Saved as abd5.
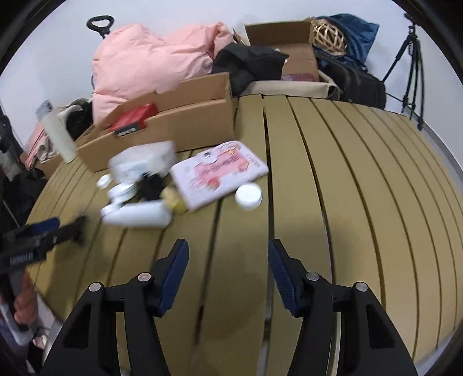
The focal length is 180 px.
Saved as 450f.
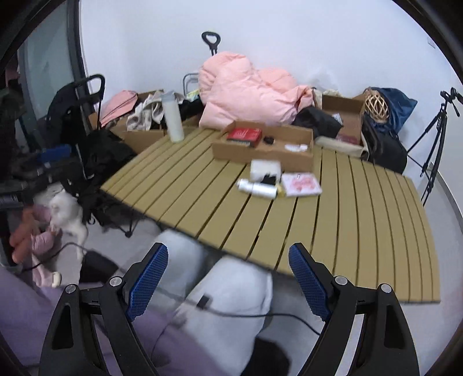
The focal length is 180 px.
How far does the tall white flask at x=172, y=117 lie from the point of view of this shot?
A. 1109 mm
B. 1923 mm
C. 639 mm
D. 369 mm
C
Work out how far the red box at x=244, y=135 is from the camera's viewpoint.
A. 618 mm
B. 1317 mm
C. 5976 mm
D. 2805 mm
A
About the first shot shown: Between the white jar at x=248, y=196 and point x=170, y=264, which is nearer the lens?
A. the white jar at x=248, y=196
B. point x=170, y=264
B
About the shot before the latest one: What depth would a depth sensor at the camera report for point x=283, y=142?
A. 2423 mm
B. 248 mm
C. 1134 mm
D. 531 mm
B
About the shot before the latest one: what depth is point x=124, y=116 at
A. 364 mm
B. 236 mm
A
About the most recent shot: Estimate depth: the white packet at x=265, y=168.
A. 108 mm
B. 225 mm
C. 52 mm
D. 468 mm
D
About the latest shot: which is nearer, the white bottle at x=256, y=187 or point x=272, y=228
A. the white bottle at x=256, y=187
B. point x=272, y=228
B
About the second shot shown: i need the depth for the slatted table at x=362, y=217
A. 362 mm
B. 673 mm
A
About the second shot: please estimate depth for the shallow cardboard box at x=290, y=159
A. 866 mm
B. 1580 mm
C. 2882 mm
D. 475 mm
D
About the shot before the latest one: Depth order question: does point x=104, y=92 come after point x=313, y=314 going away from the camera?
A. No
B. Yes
B
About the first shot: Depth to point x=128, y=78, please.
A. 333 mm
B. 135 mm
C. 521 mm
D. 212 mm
A
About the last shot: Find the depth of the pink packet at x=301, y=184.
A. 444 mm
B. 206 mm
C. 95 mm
A
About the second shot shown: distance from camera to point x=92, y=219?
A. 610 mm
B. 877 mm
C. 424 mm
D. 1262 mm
B
